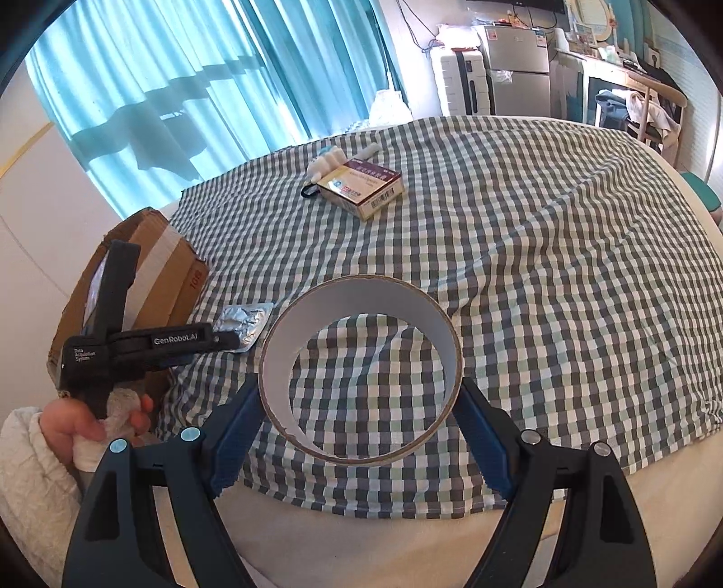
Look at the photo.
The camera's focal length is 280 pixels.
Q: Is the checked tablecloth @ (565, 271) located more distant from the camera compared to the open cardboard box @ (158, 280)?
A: no
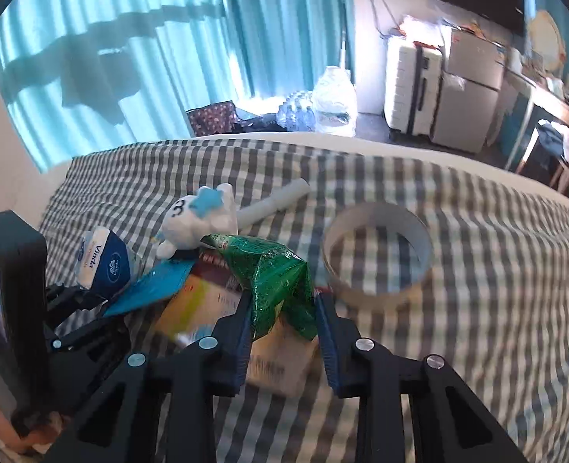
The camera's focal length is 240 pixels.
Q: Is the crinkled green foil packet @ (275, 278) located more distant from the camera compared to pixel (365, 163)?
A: no
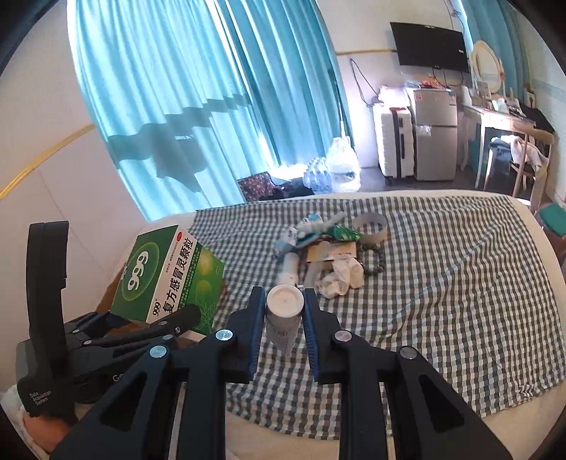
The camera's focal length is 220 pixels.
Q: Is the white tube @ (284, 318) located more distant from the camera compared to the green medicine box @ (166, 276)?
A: no
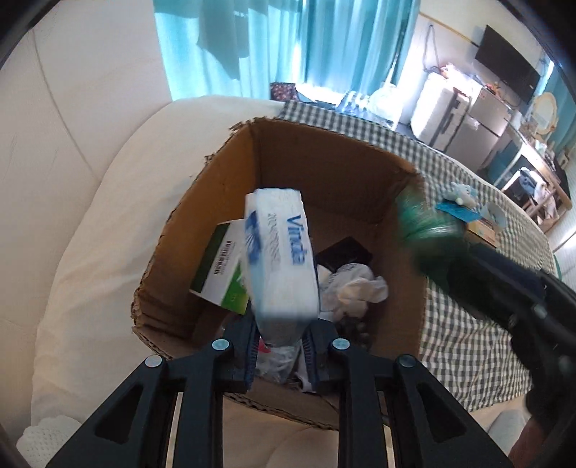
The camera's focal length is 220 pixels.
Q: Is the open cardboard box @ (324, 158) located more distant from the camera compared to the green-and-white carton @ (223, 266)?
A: yes
